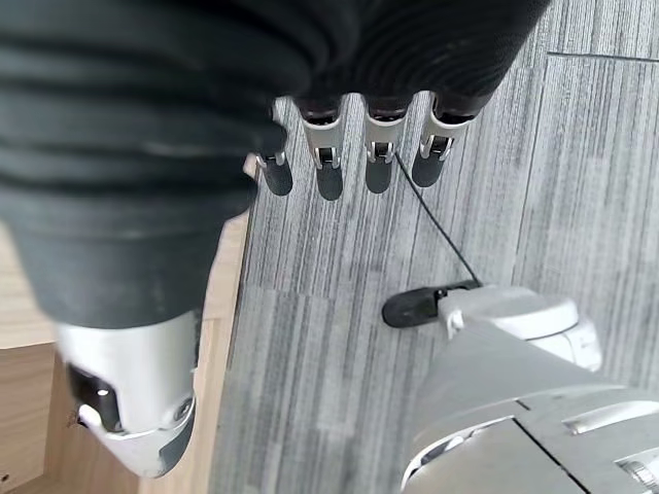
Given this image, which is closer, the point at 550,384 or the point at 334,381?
the point at 550,384

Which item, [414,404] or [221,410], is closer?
[414,404]

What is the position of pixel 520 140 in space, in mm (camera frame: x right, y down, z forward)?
(370, -219, 578)

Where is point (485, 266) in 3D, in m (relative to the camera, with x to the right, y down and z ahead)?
(0.313, 0.005, 0.587)

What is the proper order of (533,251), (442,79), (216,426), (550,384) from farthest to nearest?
1. (216,426)
2. (533,251)
3. (550,384)
4. (442,79)

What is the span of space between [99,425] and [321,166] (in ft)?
0.486

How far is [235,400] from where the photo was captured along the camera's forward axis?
0.684 metres

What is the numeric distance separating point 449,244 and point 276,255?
337mm

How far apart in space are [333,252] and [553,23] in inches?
22.33

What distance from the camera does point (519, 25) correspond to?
6.7 cm

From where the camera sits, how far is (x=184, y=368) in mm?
78

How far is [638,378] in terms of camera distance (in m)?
0.532

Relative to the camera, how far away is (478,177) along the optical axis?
592 millimetres

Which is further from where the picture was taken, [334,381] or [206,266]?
[334,381]

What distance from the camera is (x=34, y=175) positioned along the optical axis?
0.137 ft

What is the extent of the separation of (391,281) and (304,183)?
0.264 metres

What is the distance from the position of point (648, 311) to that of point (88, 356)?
0.764 metres

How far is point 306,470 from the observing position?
648mm

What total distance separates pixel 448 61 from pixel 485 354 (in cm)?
23.7

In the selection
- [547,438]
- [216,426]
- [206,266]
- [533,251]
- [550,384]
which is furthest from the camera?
[216,426]

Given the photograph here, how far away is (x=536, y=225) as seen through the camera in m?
0.570

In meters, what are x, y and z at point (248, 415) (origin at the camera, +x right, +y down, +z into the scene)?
(-0.132, 0.315, 0.677)

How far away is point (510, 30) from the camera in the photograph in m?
0.067
